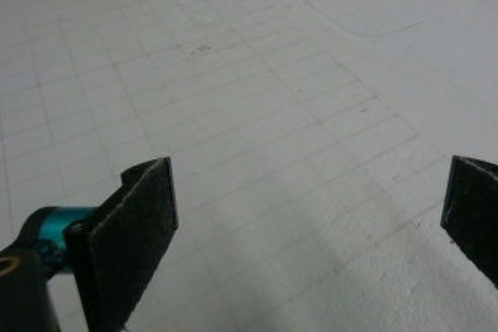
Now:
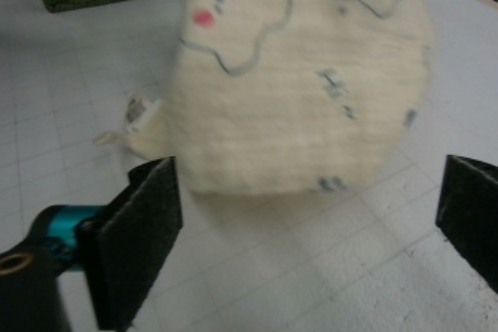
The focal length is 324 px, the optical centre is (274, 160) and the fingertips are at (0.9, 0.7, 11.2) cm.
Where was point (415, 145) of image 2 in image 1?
[421, 115]
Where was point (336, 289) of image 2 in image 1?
[341, 262]
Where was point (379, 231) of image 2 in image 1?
[385, 203]
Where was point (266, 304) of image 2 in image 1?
[269, 278]
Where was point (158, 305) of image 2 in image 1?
[156, 282]
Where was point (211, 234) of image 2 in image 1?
[209, 208]
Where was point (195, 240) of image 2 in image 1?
[192, 215]
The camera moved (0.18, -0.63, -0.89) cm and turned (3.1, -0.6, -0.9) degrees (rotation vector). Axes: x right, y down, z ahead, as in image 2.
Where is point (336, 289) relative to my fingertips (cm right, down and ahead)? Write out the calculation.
Match in image 1: (341, 262)
Lens distortion: small
Without the rotation = (341, 262) rotated by (-3.1, 0.6, 0.9) degrees = (344, 283)
Disparity in x = 344 - 336 = 8 px, too small to triangulate
Depth by eye ≈ 15.1 cm
Right of the camera = (x - centre x) × depth / focal length = (336 - 274) × 15.1 / 324 = 2.9 cm
Down from the camera = (y - centre y) × depth / focal length = (289 - 160) × 15.1 / 324 = 6.0 cm
From the fingertips = (right, down, depth) - fingertips = (2.9, 6.0, 15.1) - (0.9, 0.7, 11.2) = (2.0, 5.3, 3.9) cm
Between the fingers? no
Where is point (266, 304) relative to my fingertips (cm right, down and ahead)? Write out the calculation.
Match in image 1: (269, 278)
Lens distortion: small
Without the rotation = (269, 278) rotated by (-3.1, 0.6, 0.9) degrees = (270, 298)
Disparity in y = 298 - 304 = -6 px, too small to triangulate
Depth by eye ≈ 14.5 cm
Right of the camera = (x - centre x) × depth / focal length = (266 - 274) × 14.5 / 324 = -0.4 cm
Down from the camera = (y - centre y) × depth / focal length = (304 - 160) × 14.5 / 324 = 6.4 cm
From the fingertips = (right, down, depth) - fingertips = (-0.4, 6.4, 14.5) - (0.9, 0.7, 11.2) = (-1.3, 5.7, 3.3) cm
Between the fingers? no
